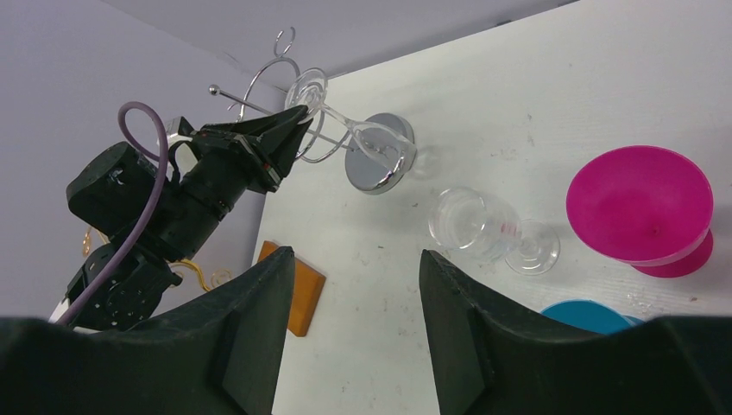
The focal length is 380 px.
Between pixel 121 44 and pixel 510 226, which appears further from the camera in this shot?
pixel 121 44

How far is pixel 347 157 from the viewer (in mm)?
704

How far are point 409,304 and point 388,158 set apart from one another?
239 millimetres

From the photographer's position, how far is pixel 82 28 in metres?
0.658

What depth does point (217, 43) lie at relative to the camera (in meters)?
0.778

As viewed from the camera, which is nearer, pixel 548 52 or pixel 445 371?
pixel 445 371

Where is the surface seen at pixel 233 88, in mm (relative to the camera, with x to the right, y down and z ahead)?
(-300, -273, 864)

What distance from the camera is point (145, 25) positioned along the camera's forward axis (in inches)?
28.71

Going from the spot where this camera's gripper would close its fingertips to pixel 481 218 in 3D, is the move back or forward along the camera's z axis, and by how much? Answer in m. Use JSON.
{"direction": "forward", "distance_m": 0.170}

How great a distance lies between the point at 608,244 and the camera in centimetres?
26.9

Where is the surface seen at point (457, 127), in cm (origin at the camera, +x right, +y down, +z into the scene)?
(14.5, -12.1, 57.2)

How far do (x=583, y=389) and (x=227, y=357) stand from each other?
0.201 ft

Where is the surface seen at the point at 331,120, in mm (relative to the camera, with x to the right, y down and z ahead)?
(-66, -182, 793)

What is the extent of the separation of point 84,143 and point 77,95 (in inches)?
3.35

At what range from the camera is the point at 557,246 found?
43.7cm

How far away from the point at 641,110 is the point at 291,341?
0.661 metres

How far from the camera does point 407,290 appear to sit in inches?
22.36

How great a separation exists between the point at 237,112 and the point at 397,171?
0.459 m

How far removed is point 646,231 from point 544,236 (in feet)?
0.628

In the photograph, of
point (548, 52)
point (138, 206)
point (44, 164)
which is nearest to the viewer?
point (138, 206)

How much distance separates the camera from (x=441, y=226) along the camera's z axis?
0.342m

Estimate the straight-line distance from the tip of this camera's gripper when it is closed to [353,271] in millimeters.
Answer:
515

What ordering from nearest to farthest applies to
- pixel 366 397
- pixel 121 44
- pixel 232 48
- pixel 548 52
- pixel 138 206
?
pixel 138 206
pixel 548 52
pixel 366 397
pixel 121 44
pixel 232 48

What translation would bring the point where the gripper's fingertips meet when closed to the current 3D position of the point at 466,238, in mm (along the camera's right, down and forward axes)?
(92, 9, 174)

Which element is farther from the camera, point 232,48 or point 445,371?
point 232,48

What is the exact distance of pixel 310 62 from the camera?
79.8 cm

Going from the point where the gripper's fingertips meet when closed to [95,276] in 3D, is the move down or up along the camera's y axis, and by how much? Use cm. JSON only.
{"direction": "down", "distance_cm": 4.4}
